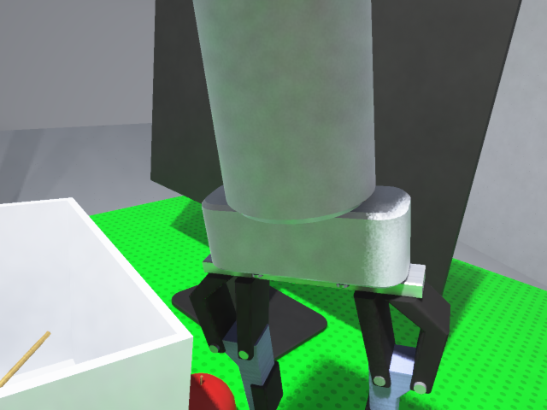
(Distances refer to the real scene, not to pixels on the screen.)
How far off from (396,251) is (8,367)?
55.0cm

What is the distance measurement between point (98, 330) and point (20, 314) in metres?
0.129

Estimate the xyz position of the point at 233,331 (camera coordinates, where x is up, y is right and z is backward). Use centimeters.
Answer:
(-5.9, -1.8, -20.6)

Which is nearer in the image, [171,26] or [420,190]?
[420,190]

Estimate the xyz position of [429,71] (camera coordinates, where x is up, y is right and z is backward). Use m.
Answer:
(0.139, 0.162, -0.460)

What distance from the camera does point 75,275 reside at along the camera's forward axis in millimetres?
512

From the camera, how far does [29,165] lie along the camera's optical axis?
3.436m

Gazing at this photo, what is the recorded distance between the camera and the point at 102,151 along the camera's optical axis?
4095 mm

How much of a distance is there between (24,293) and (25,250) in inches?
2.11

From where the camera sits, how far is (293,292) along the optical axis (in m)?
0.807

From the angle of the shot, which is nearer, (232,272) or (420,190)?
(232,272)

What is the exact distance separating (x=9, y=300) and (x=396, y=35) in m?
0.520

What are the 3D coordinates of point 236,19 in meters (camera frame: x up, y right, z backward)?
(0.050, -0.010, -0.120)

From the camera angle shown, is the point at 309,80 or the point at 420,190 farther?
the point at 420,190

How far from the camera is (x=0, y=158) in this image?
3.519 metres

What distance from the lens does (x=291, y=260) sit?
16.2 centimetres

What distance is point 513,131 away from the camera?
257.3 cm

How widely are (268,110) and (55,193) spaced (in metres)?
3.136

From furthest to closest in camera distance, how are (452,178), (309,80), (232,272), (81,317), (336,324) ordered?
1. (336,324)
2. (81,317)
3. (452,178)
4. (232,272)
5. (309,80)

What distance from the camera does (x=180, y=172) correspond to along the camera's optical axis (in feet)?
2.559

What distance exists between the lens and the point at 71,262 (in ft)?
1.713

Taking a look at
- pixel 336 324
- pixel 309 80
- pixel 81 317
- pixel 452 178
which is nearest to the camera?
pixel 309 80

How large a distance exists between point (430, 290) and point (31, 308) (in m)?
0.501
